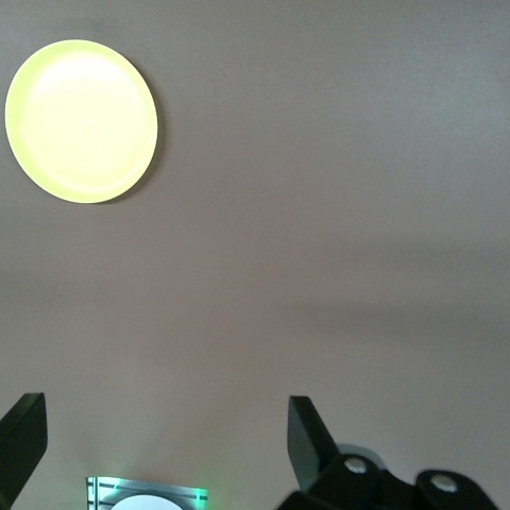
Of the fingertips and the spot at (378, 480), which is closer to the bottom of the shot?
the spot at (378, 480)
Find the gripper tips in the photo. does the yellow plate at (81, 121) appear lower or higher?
higher
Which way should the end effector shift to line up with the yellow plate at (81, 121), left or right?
left
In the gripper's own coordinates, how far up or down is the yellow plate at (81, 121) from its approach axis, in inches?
up by 7.2
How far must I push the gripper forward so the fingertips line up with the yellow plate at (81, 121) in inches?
14.1
